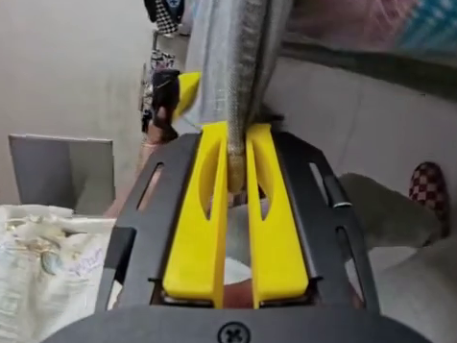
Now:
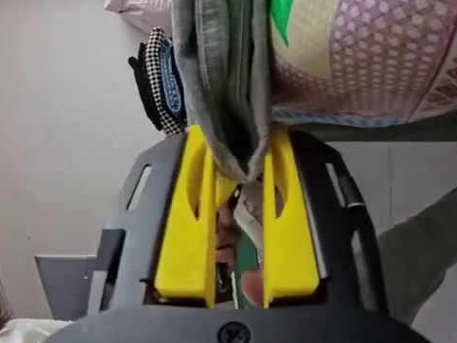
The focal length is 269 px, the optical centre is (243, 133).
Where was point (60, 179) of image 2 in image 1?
[44, 62]
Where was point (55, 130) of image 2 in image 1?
[44, 11]
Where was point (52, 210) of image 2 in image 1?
[32, 93]
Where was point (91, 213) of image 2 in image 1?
[74, 99]
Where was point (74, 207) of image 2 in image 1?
[54, 91]
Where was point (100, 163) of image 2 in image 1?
[86, 50]
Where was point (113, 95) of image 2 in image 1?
out of view
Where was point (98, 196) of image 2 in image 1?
[79, 83]
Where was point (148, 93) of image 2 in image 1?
out of view
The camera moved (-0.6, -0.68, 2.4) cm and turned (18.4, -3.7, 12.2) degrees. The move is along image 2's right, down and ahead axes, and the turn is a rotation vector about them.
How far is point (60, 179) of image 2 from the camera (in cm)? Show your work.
Same point in image 1: (44, 62)
Lens distortion: too large to triangulate
Depth by eye ≈ 258.5 cm
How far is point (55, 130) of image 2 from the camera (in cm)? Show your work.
Same point in image 1: (44, 11)
Lens distortion: too large to triangulate
Depth by eye ≈ 253.0 cm
